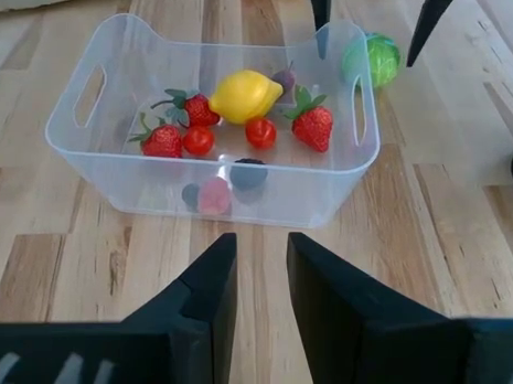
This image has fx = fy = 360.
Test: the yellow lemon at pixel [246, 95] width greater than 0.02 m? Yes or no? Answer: Yes
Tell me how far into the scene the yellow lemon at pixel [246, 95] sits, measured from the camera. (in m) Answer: 0.276 m
